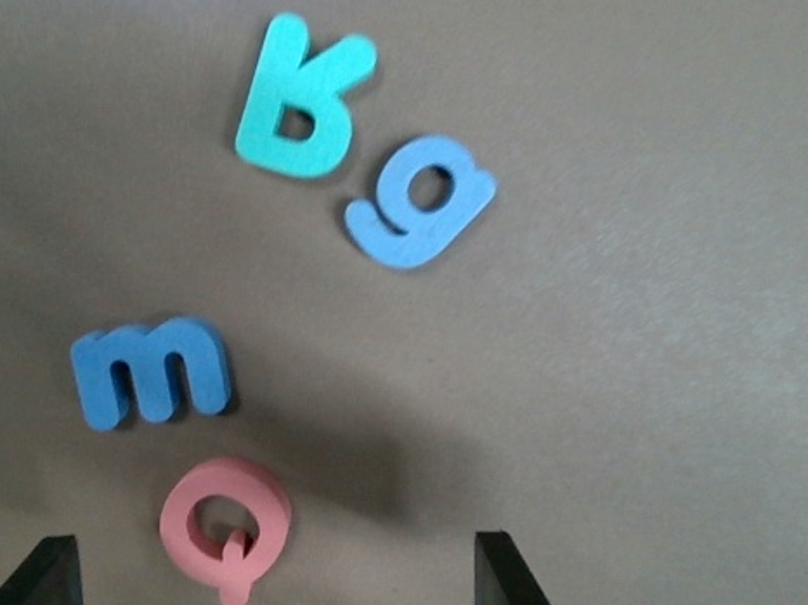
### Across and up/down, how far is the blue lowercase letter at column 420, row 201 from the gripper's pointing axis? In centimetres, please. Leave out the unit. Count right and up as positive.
3.5, 8.3

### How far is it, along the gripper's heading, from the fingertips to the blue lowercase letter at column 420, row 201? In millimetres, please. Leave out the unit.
8

